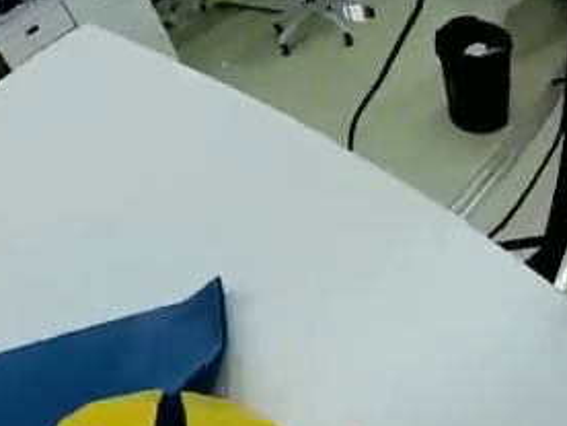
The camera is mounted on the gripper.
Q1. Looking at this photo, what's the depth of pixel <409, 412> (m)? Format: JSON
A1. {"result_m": 0.137}

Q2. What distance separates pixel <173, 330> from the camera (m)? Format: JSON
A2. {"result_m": 0.188}

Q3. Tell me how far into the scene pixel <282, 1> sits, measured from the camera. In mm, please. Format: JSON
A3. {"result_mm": 2495}

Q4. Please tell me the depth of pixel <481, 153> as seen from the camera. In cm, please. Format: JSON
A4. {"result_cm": 126.3}

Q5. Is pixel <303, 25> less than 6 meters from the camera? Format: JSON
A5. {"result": true}

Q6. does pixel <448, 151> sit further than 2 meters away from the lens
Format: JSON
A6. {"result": false}

